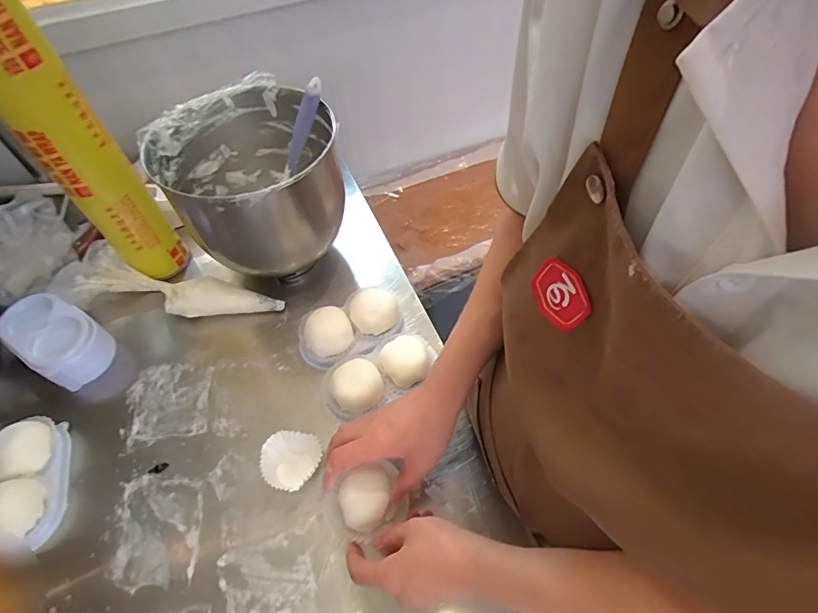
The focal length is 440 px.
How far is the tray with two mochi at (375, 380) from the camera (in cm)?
54.2
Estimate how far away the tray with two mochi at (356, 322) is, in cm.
58.6
